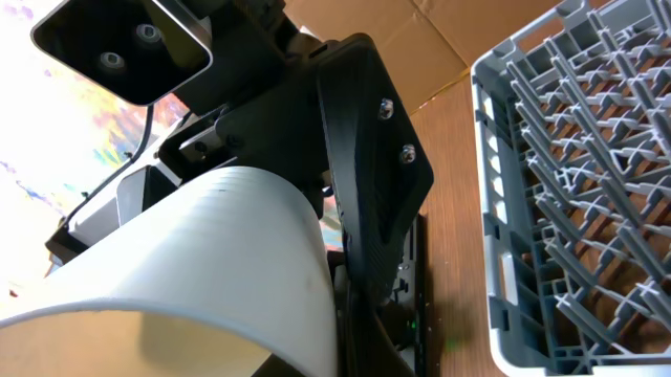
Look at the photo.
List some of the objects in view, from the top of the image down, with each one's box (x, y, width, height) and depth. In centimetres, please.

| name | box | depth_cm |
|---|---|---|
| gray plastic dish rack | [472, 0, 199, 376] | 36.4 |
| cardboard box | [285, 0, 275, 111] | 76.1 |

